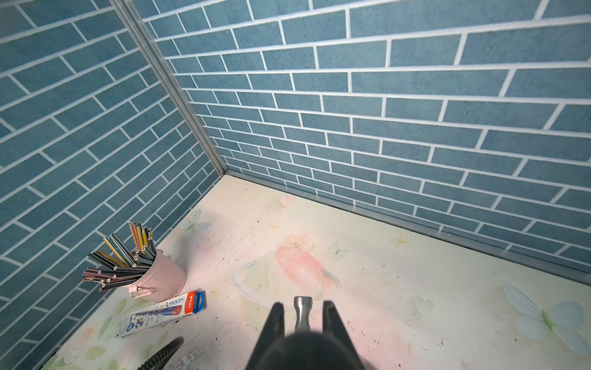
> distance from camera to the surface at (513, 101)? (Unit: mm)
approx. 286 mm
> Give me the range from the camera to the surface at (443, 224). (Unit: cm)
approx. 49.6 cm
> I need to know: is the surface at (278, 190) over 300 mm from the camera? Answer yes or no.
yes
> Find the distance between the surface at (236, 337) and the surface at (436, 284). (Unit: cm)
approx. 42.9 cm
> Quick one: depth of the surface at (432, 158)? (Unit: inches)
approx. 15.7 in
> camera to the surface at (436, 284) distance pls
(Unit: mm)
approx. 426 mm
